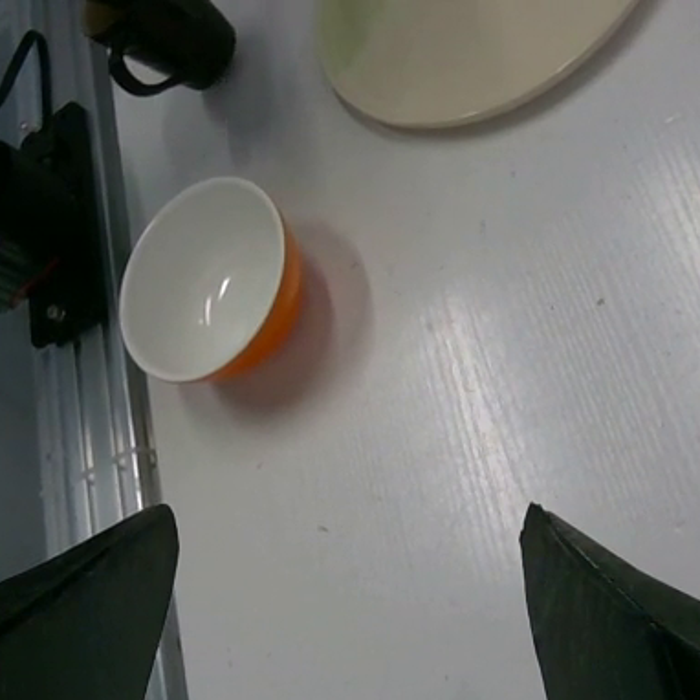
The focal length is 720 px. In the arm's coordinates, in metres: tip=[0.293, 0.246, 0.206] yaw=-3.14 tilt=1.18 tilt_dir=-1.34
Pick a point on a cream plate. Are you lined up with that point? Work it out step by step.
Cream plate: at (413, 63)
Going straight down, the gripper lands at: (578, 576)
Offset right in the image ~ -0.072 m
Offset up in the image ~ 0.289 m
Image right, in the arm's axes = (cos(yaw), sin(yaw)) = (cos(-3.14), sin(-3.14)) = (-1.000, -0.002)
Image up, in the arm's axes = (-sin(yaw), cos(yaw)) = (0.002, -1.000)
Move = offset right * image right + offset up * image up = -0.072 * (-1.000, -0.002) + 0.289 * (0.002, -1.000) = (0.073, -0.289) m
Target = tip + move = (0.293, 0.246) + (0.073, -0.289) = (0.366, -0.043) m
Length of the move = sqrt(0.073**2 + (-0.289)**2) = 0.298 m
Lined up (within 0.02 m)? 0.298 >= 0.02, so no
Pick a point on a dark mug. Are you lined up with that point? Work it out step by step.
Dark mug: at (180, 37)
Going straight down, the gripper lands at: (578, 576)
Offset right in the image ~ -0.213 m
Offset up in the image ~ 0.335 m
Image right, in the arm's axes = (cos(yaw), sin(yaw)) = (cos(-3.14), sin(-3.14)) = (-1.000, -0.002)
Image up, in the arm's axes = (-sin(yaw), cos(yaw)) = (0.002, -1.000)
Move = offset right * image right + offset up * image up = -0.213 * (-1.000, -0.002) + 0.335 * (0.002, -1.000) = (0.214, -0.335) m
Target = tip + move = (0.293, 0.246) + (0.214, -0.335) = (0.507, -0.089) m
Length of the move = sqrt(0.214**2 + (-0.335)**2) = 0.398 m
Lined up (within 0.02 m)? 0.398 >= 0.02, so no
